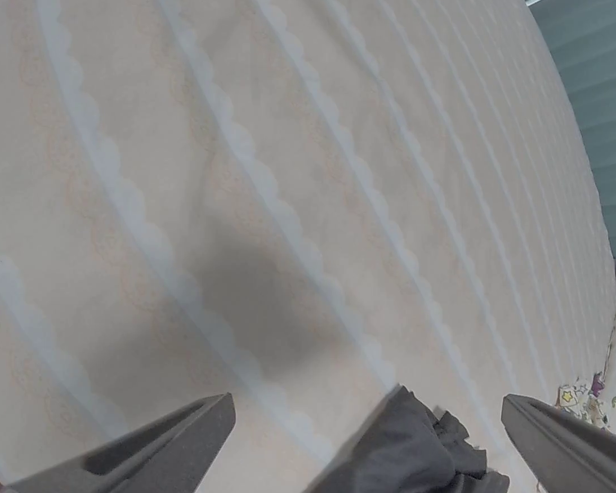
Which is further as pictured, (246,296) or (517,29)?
(517,29)

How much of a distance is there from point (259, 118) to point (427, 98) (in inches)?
7.60

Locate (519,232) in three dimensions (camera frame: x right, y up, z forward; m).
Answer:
(0.302, 0.024, 0.352)

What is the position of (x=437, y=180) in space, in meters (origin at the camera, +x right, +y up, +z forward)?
(0.125, 0.067, 0.267)

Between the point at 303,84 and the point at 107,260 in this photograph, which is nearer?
the point at 107,260

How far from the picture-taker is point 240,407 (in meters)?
0.160

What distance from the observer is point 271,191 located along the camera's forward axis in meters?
0.186

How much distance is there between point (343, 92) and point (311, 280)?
152 millimetres

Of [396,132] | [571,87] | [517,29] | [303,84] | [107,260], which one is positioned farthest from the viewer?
[571,87]

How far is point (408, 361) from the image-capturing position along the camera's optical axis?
0.226 metres

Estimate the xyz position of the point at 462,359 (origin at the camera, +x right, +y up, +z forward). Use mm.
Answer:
(157, -119, 262)

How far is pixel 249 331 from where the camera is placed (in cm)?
17.0

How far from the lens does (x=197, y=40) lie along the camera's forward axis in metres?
0.170

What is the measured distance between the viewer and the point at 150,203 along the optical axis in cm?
15.2

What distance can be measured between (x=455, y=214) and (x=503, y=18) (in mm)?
592

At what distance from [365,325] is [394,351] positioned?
0.126ft

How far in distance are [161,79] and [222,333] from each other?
0.154 meters

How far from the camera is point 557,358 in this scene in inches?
16.15

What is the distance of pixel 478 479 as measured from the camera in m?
0.233

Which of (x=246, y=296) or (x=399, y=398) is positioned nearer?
(x=246, y=296)

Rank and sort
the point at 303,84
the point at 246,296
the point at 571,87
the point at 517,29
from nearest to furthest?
the point at 246,296, the point at 303,84, the point at 517,29, the point at 571,87

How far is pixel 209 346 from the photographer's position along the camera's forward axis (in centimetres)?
15.9
